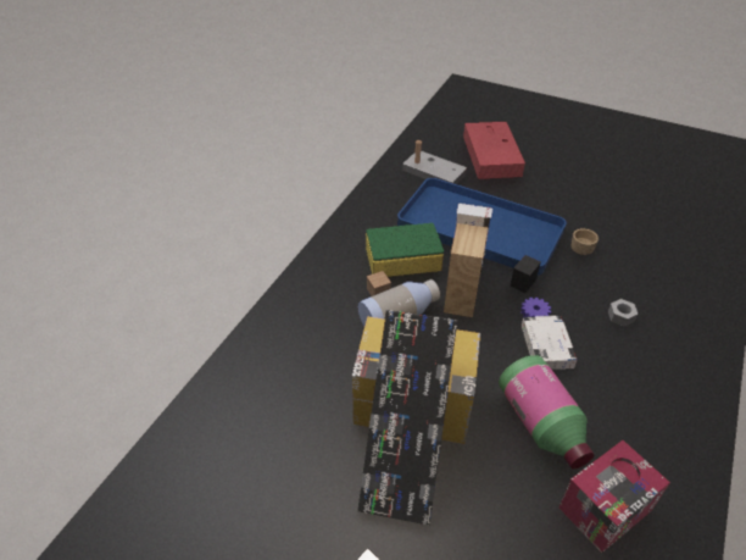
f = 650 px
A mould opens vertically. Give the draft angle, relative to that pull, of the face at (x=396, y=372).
46°
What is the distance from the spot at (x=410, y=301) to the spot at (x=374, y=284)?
70 mm
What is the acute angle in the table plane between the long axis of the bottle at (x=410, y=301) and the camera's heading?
59°
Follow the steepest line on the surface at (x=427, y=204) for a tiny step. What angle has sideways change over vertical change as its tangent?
90°
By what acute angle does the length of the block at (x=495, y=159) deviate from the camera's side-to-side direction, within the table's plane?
85°
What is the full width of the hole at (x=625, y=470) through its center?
30 mm
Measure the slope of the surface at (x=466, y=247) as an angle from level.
0°
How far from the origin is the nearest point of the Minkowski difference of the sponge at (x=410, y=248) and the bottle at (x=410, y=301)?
45 mm
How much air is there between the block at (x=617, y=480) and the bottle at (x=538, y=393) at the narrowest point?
12 mm
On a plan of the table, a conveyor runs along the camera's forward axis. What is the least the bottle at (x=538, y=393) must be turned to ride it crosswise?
69°
